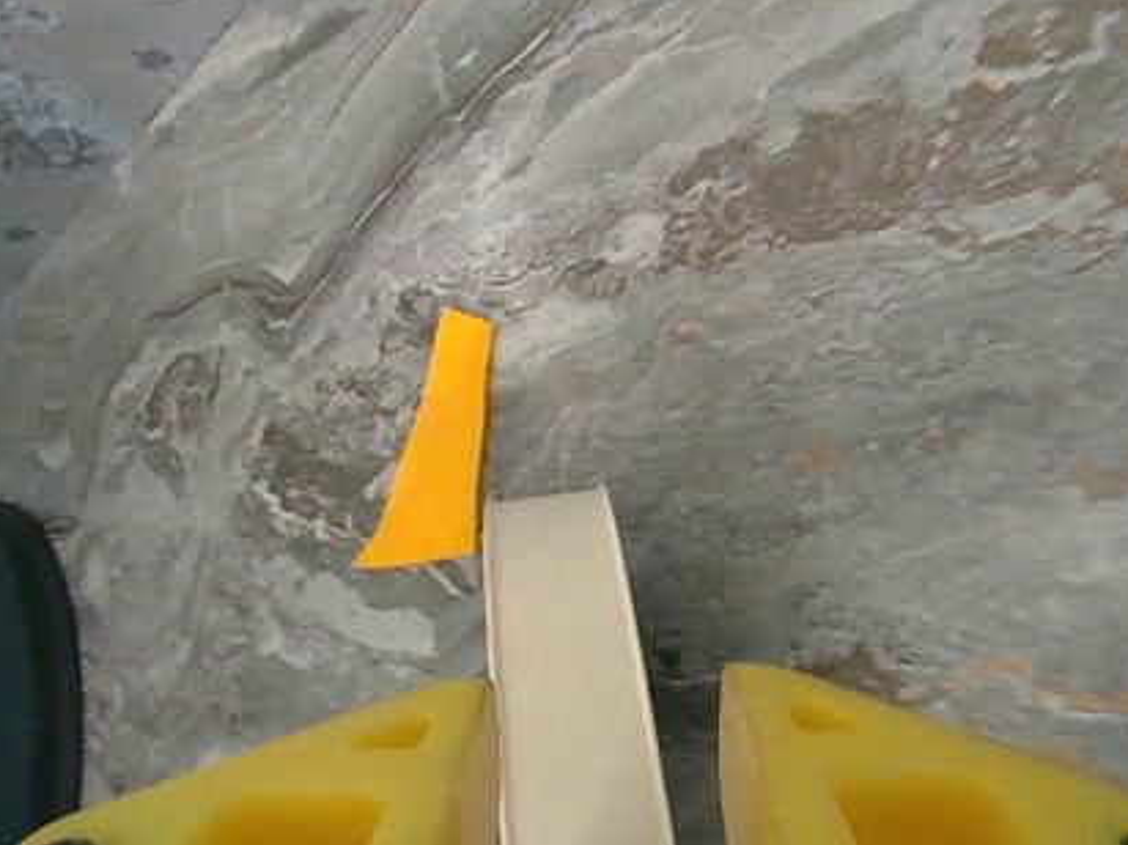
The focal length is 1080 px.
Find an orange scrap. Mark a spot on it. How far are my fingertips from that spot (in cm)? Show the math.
Where the fingertips would meet: at (608, 725), depth ≈ 9.3 cm
Orange scrap: at (437, 443), depth ≈ 26.1 cm
Forward = object depth - fingertip depth = 26.1 - 9.3 = 16.8 cm
Right of the fingertips ≈ -4.0 cm
Down from the fingertips ≈ -0.5 cm
Straight-line distance = √(forward² + right² + down²) = √(16.8² + (-4.0)² + (-0.5)²) = 17.3 cm
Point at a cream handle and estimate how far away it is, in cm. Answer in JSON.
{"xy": [569, 621], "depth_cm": 15.7}
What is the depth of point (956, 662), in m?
0.168
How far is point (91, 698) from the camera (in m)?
0.350
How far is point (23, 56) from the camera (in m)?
0.382
